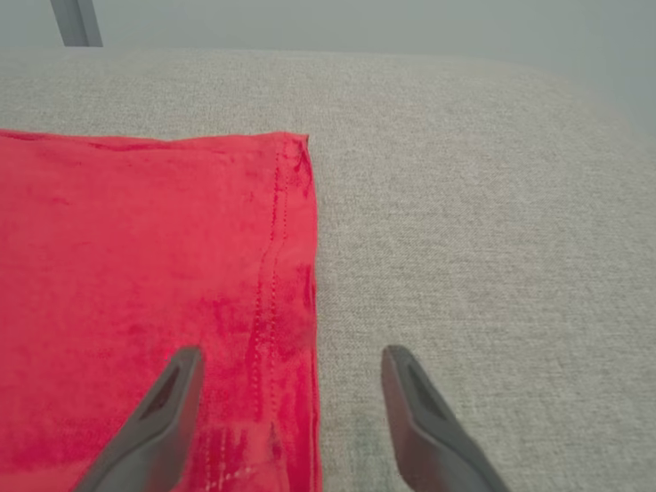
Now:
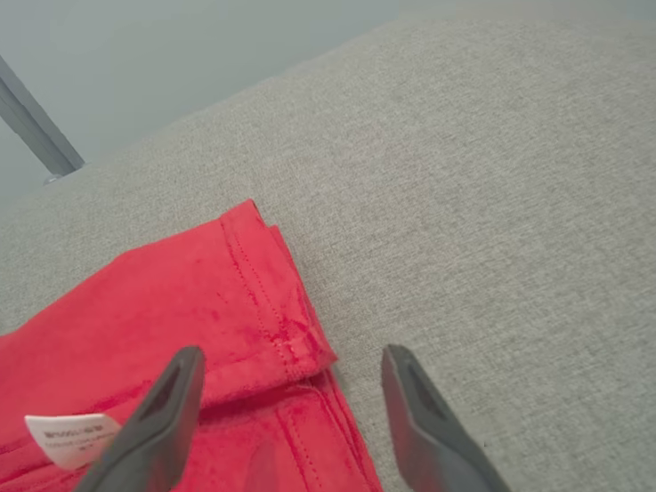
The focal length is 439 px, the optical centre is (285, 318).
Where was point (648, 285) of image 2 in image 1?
[620, 331]
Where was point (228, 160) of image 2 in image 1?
[274, 93]
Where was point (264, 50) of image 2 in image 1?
[324, 39]
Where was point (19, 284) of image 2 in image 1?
[13, 109]
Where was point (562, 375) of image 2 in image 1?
[530, 372]
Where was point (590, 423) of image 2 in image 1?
[544, 418]
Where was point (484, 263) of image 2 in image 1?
[489, 262]
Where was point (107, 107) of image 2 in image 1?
[152, 16]
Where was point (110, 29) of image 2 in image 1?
out of view
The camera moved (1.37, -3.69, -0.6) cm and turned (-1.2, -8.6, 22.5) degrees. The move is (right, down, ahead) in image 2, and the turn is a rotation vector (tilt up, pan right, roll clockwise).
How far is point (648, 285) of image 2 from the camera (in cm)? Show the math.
Same point in image 1: (620, 331)
Lens distortion: too large to triangulate
Depth by eye ≈ 13.6 cm
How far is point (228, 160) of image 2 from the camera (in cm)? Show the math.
Same point in image 1: (274, 93)
Lens distortion: small
With the camera's turn undone = (274, 93) rotated by (1.2, 8.6, -22.5) degrees = (251, 92)
Parallax in y = 92 − 160 = -68 px
Pixels from centre = 92 − 318 = -226 px
Depth = (focal length × move down − pixels from centre × move ahead) ÷ parallax = (439 × (-3.69) − (-226) × (-0.6)) ÷ (-68) = (-1619.91 − 135.6) ÷ (-68) = -1755.51 ÷ (-68) = 25.8 cm
